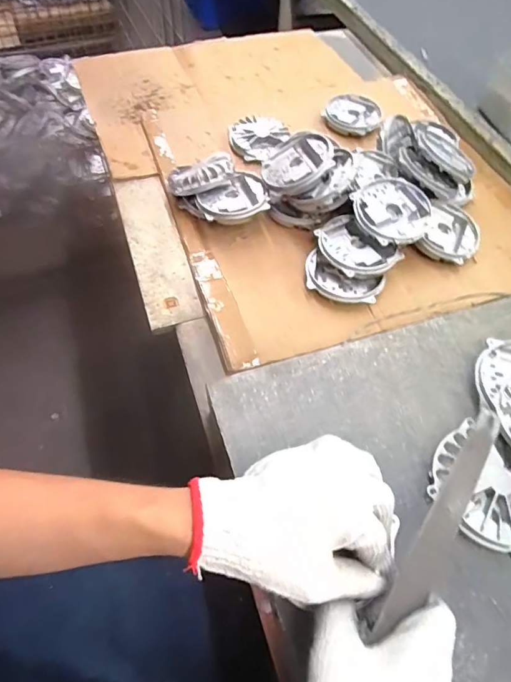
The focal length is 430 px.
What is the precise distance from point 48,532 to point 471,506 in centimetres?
33.8

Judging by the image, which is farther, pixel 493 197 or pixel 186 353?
pixel 493 197

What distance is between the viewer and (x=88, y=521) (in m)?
0.295

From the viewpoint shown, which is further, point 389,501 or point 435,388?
point 435,388

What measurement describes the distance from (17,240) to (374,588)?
1453mm

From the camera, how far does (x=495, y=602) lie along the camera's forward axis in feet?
1.162

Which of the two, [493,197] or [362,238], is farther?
[493,197]

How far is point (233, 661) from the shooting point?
1.542 ft

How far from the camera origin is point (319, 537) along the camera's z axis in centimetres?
29.4

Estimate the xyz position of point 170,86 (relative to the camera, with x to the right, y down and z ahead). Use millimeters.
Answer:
(-177, -526, 895)

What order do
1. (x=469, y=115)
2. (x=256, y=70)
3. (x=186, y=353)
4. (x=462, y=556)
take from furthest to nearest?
(x=256, y=70) → (x=469, y=115) → (x=186, y=353) → (x=462, y=556)

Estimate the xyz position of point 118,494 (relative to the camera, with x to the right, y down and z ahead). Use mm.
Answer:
(-98, 110, 311)

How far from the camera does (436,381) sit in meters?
0.465

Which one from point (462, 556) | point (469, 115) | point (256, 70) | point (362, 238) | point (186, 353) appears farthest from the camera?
point (256, 70)

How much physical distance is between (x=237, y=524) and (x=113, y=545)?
89 millimetres

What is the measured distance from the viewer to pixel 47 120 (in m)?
1.305

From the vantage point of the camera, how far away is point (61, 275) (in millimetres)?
1445

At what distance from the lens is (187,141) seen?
2.640ft

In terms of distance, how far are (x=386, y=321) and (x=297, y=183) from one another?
23.6cm

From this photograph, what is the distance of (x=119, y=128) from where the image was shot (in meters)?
0.827

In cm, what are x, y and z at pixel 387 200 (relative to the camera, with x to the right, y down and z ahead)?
(19.0, -20.2, 62.3)

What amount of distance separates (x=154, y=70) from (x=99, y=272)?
0.709 m

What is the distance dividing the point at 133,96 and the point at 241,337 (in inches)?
25.20
